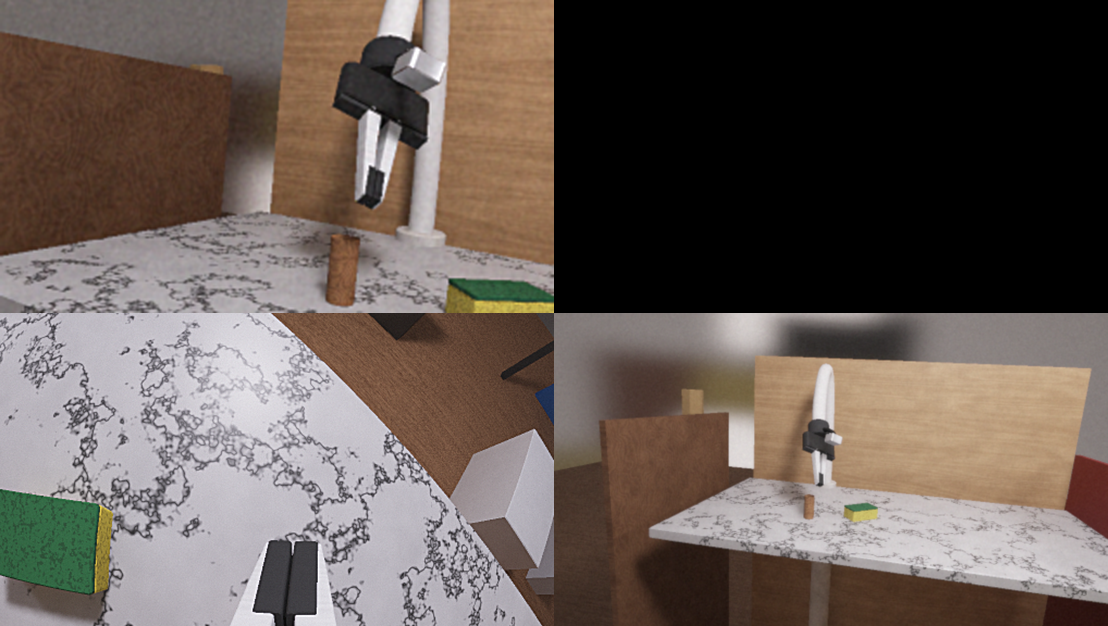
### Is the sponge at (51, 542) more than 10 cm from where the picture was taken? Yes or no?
Yes

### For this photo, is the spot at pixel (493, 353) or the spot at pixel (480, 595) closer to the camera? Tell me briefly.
the spot at pixel (480, 595)

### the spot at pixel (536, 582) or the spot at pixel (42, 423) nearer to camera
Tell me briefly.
the spot at pixel (42, 423)

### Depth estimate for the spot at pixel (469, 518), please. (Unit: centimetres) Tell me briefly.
107.8 cm.

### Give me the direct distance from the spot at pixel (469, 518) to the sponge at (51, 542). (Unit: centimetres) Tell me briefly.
About 132.1 cm, straight-line.

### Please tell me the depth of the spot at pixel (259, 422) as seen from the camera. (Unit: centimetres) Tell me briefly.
That's 27.4 cm.

